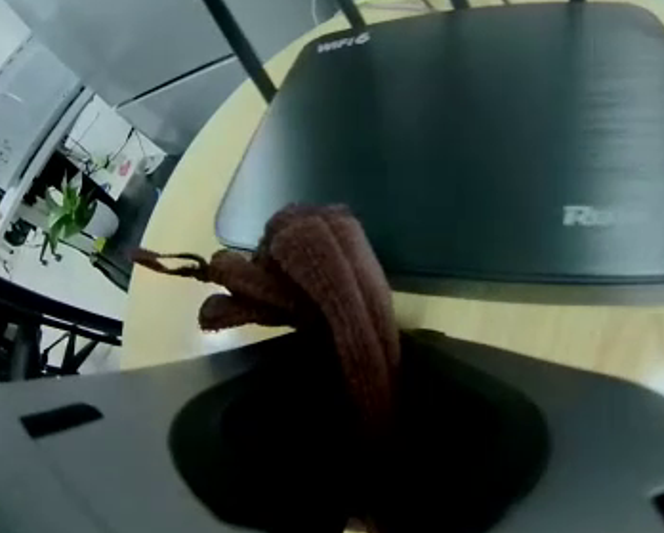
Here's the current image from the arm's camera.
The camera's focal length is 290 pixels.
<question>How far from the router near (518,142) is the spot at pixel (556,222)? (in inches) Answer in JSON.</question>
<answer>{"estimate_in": 1.4}</answer>
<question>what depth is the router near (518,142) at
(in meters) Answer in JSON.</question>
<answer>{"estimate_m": 0.087}</answer>
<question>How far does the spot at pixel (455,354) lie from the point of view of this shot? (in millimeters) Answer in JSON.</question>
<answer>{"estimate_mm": 81}</answer>
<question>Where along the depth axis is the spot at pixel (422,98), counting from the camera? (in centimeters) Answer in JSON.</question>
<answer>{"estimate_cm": 11.1}</answer>
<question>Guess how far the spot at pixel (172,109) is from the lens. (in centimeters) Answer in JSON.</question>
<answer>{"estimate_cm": 56.9}</answer>
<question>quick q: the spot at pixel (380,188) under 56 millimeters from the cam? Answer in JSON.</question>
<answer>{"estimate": false}</answer>
